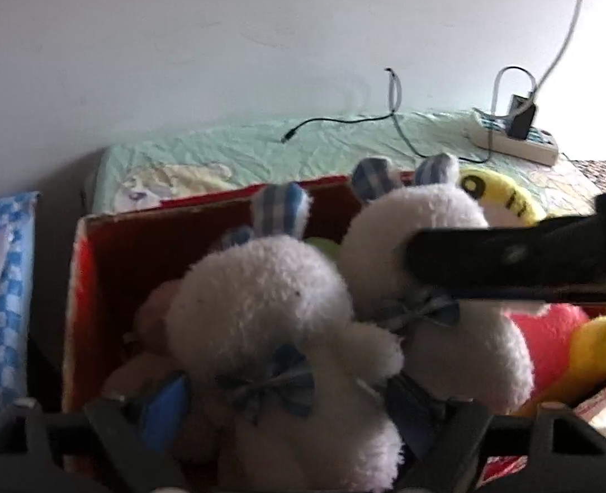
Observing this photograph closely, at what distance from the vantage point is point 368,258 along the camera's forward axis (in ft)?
0.600

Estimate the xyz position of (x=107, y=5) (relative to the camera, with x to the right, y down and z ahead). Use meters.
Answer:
(-0.238, -0.306, 0.426)

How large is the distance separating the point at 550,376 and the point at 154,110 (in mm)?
545

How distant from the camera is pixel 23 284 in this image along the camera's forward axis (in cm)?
36.0

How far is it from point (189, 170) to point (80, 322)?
1.139ft

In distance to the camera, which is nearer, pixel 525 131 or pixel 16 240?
pixel 16 240

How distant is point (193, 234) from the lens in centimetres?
24.3

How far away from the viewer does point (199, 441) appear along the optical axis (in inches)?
6.71

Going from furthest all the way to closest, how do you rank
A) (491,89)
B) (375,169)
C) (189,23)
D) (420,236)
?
(491,89)
(189,23)
(375,169)
(420,236)

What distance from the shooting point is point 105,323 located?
0.224 m

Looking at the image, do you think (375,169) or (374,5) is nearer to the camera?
(375,169)

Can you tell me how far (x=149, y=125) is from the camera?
54.8 centimetres

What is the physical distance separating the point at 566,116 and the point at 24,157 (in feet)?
3.414

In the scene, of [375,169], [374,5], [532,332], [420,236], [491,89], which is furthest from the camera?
[491,89]

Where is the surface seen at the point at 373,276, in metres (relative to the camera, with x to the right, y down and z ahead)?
(0.030, 0.013, 0.183)

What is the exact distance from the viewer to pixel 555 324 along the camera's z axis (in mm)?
196

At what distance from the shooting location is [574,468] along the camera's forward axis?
0.060 meters

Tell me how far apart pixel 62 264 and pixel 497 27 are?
2.765 ft

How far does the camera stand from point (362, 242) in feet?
0.606

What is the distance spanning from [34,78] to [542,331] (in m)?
0.593

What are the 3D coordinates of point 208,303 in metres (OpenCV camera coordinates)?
(-0.034, 0.020, 0.151)

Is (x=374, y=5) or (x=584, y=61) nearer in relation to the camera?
(x=374, y=5)

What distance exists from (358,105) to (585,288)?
59.8 cm
